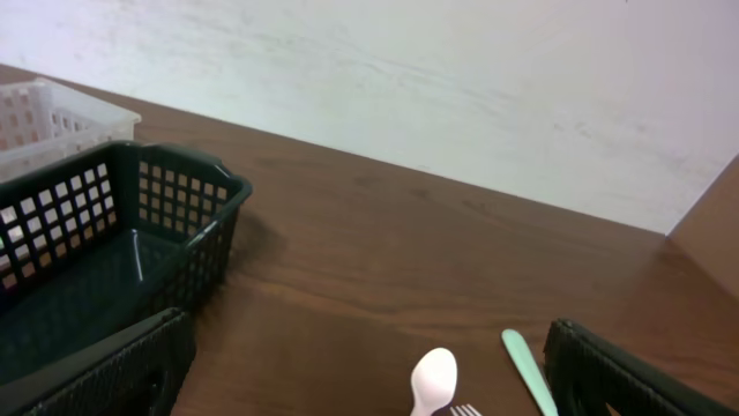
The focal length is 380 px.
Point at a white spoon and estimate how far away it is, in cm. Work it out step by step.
Pixel: (434, 371)
Endpoints: (411, 381), (455, 381)
Span in the image = 455 - 411 = 44 px
Real span ≈ 3.4 cm
Depth = focal length * real span / span in the image = 380 * 3.4 / 44 = 29.4 cm
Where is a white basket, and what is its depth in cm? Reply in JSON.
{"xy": [58, 121], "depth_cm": 35.1}
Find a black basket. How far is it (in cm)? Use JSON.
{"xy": [119, 217], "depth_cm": 33.3}
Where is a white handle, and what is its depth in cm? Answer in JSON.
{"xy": [514, 341], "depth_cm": 34.0}
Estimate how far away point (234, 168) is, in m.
0.49
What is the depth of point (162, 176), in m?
0.32
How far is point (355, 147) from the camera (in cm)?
61.6
